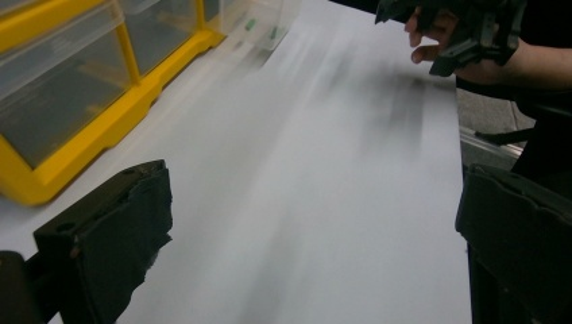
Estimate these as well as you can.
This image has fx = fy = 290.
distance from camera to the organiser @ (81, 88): 22.4 centimeters.
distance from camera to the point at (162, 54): 30.3 centimeters.
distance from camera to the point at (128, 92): 27.1 centimeters.
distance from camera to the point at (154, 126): 28.3 centimeters.
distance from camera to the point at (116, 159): 25.3 centimeters.
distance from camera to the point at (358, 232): 24.8 centimeters.
